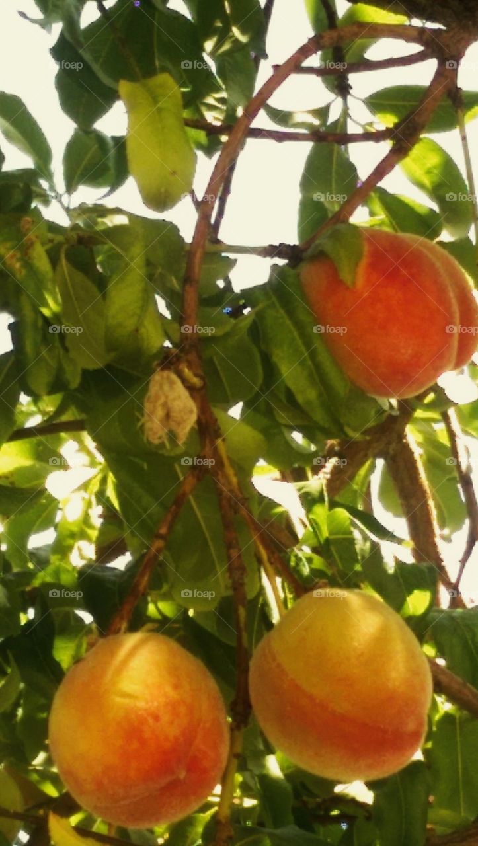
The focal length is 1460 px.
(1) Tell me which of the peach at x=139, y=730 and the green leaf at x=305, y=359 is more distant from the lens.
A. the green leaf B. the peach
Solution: A. the green leaf
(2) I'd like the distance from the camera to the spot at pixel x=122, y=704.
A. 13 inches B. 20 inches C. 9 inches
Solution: B. 20 inches
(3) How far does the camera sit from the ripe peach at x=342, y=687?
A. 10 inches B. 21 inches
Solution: B. 21 inches
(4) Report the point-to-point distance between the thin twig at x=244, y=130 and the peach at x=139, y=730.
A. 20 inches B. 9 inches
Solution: B. 9 inches
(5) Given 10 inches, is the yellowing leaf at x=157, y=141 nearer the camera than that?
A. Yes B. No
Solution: B. No
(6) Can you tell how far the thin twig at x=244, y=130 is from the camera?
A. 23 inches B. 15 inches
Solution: A. 23 inches
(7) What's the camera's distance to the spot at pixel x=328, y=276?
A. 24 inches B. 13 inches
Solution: A. 24 inches
